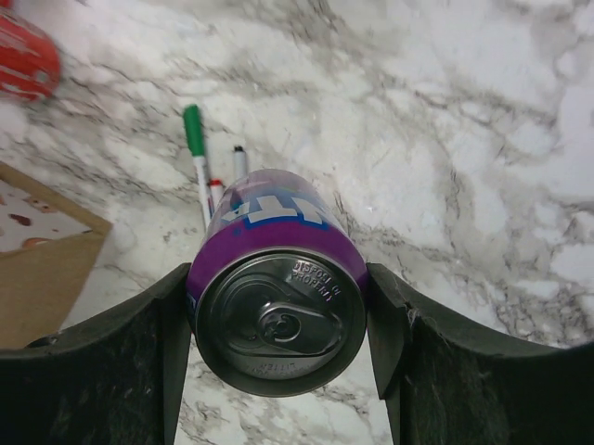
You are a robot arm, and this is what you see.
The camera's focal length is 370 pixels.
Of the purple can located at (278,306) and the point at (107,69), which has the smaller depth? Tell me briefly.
Closer: the purple can located at (278,306)
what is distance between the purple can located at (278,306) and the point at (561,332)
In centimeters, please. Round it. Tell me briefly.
Looks like 35 cm.
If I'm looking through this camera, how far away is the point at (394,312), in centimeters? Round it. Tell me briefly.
10 cm or so.
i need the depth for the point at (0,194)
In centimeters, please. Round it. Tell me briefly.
About 28 cm from the camera.
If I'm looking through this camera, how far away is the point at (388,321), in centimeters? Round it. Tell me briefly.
Roughly 11 cm.
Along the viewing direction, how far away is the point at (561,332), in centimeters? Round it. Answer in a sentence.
The point at (561,332) sits about 34 cm away.
